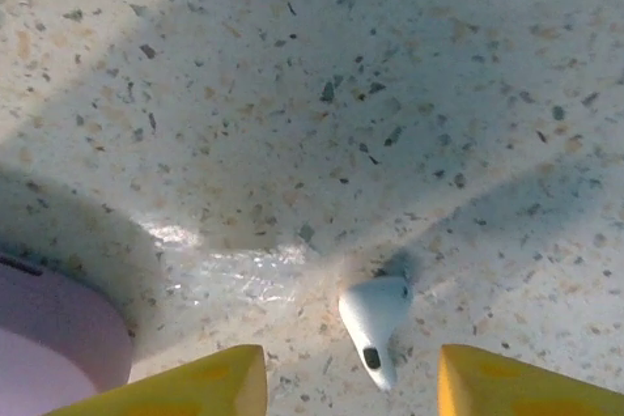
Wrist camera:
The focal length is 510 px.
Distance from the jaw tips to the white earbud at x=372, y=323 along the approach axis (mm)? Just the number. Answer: 15
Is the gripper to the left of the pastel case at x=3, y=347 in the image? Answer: no
